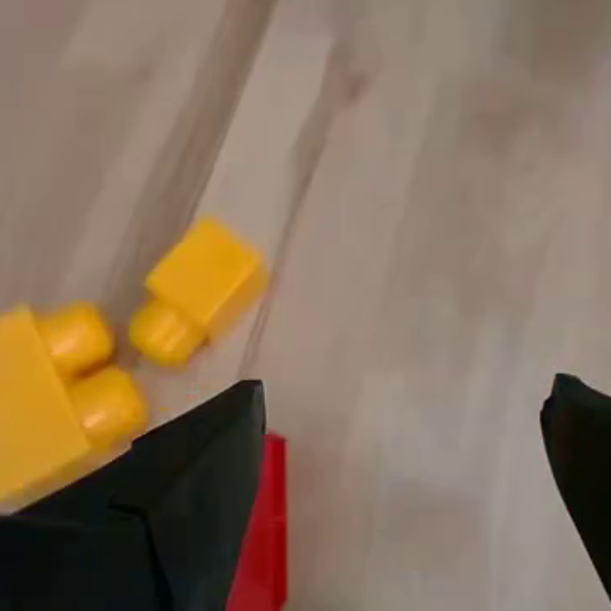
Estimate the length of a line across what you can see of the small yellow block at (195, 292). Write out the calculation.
Real span ≈ 5.8 cm
Endpoints: (142, 351), (242, 243)
Apparent span = √((242 - 142)² + (351 - 243)²) = 147 px
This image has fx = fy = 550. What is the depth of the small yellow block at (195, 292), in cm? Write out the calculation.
Depth = focal length × real span / apparent span = 550 × 5.8 / 147 = 21.7 cm
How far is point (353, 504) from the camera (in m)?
0.228
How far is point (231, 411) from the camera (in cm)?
8.8
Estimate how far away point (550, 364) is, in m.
0.255
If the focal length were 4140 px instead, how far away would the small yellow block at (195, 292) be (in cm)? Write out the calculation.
Depth = focal length × real span / apparent span = 4140 × 5.8 / 147 = 163.3 cm
